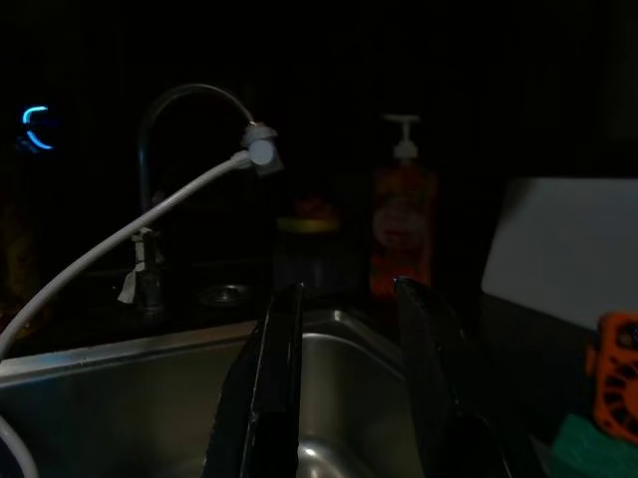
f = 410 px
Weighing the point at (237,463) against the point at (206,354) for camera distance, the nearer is the point at (237,463).
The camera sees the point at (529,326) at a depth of 52.9 centimeters.
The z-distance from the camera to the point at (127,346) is 50.1 centimeters.
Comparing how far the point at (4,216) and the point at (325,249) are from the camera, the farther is the point at (325,249).
